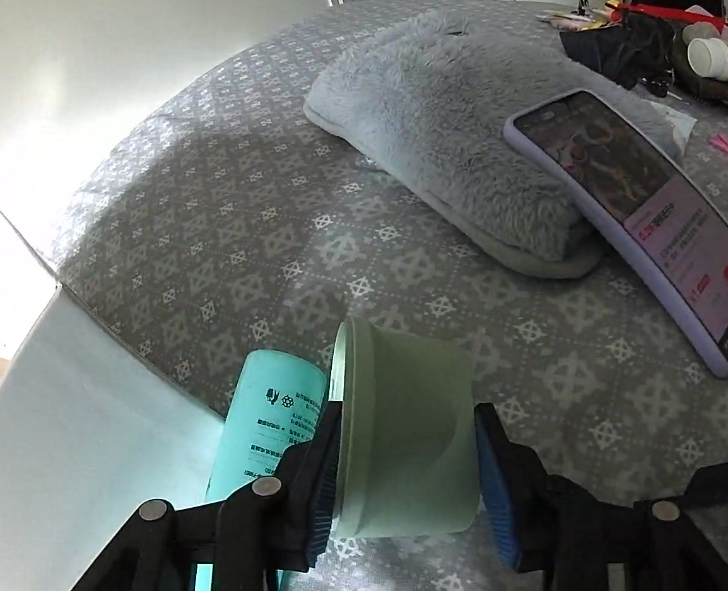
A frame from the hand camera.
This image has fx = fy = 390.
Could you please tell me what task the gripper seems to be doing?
Grasping or placing a cup
Does the teal tube seen at column 269, row 437 appear closer to the camera than the spot at column 461, row 93 in this picture?
yes
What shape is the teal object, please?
Cylindrical
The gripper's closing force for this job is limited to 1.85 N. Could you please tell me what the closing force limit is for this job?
The closing force is limited to 1.85 N.
Where along the depth axis is the spot at column 469, row 203, counting from the camera? Use a full sentence.
The spot at column 469, row 203 appears at a camera distance of 182 mm.
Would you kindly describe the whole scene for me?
A two-jawed black gripper is around a pale green cup lying on its side above a grey patterned cloth, with a teal cylinder beside it. Further back are a fluffy grey item and a phone in a lavender case with its screen lit. Assorted small items are cluttered in the far top right corner.
Report the depth value at the phone seen at column 645, row 210. Use a full sentence.
Relative to the camera, the phone seen at column 645, row 210 sits at a depth of 146 mm.
